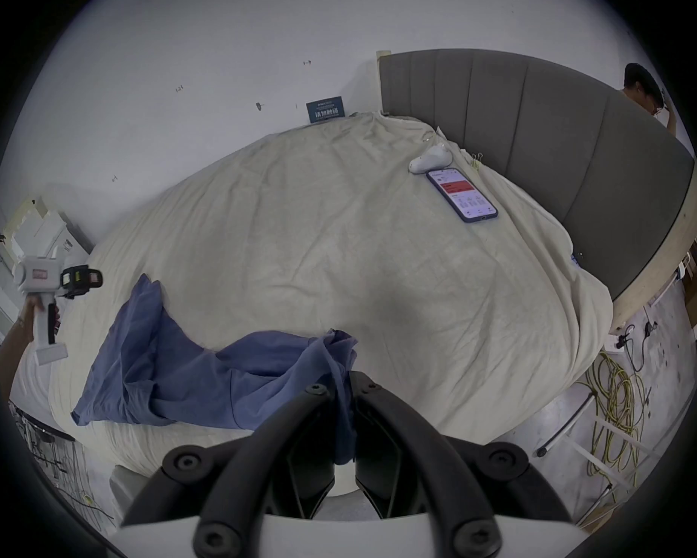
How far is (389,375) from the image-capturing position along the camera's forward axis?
213 mm

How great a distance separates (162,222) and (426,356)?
83.3 centimetres

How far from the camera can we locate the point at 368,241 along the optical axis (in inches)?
12.67

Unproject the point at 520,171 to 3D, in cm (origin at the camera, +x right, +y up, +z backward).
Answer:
(33.4, 20.9, -29.4)

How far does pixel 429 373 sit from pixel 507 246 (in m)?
0.24

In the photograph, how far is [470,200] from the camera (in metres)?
0.34

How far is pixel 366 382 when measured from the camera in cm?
9.0

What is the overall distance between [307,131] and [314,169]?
424 millimetres

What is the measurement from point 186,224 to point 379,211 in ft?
1.68

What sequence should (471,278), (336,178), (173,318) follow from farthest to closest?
(336,178), (173,318), (471,278)

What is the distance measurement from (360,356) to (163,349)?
0.32m

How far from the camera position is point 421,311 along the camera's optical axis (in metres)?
0.25

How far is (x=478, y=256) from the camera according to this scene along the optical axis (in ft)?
0.91

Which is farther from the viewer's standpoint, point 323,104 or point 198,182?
point 323,104

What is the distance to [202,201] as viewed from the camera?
1.729 feet

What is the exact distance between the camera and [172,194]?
69.0cm

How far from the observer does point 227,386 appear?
0.682 ft

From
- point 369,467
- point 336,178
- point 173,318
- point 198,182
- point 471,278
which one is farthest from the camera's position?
point 198,182

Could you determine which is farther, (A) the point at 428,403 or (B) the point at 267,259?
(B) the point at 267,259

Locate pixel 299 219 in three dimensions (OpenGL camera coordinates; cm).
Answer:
(-9.0, 10.9, -37.8)

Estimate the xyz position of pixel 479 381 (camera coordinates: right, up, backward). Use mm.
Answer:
(144, -112, -189)

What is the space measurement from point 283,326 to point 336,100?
109.5 centimetres

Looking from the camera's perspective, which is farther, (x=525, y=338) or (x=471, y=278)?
(x=471, y=278)
